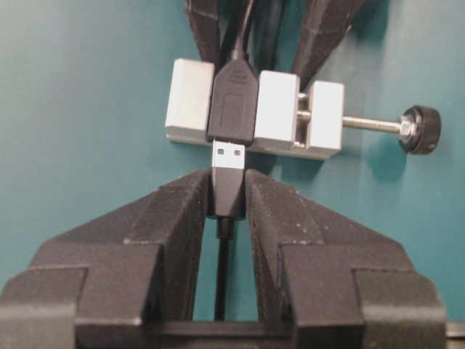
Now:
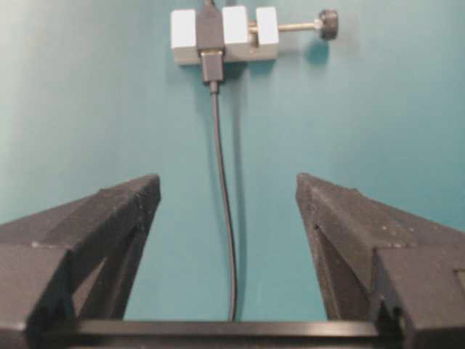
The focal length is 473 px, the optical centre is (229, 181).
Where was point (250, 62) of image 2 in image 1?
[284, 156]
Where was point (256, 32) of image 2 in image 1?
[306, 120]
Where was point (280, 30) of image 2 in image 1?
[345, 124]
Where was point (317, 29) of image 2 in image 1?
[403, 135]
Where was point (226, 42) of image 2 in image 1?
[256, 135]
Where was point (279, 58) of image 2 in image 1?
[331, 160]
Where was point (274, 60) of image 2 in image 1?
[322, 161]
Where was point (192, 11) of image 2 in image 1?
[210, 68]
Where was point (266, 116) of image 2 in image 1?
hidden
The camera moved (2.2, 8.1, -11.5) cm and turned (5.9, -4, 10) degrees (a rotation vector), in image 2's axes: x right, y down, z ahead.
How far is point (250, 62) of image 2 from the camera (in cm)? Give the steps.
Match in image 1: (284, 156)
Lens distortion: small
Corrected for the turn = (284, 156) rotated by (-5.9, 4, -10) degrees = (317, 192)
Parallax in y = 192 - 62 = 130 px
Pixels from centre = 192 - 181 = 11 px
Depth = (focal length * move down - pixels from centre * move ahead) / parallax = (473 * 8.1 - 11 * (-11.5)) / 130 = (3831.3 - (-126.5)) / 130 = 3957.8 / 130 = 30.4 cm
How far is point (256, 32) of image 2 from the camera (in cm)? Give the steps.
Match in image 1: (306, 120)
Lens distortion: small
Corrected for the turn = (306, 120) rotated by (-5.9, 4, -10) degrees = (332, 153)
Parallax in y = 153 - 32 = 121 px
Pixels from centre = 153 - 181 = -28 px
Depth = (focal length * move down - pixels from centre * move ahead) / parallax = (473 * 8.1 - (-28) * (-11.5)) / 121 = (3831.3 - 322) / 121 = 3509.3 / 121 = 29.0 cm
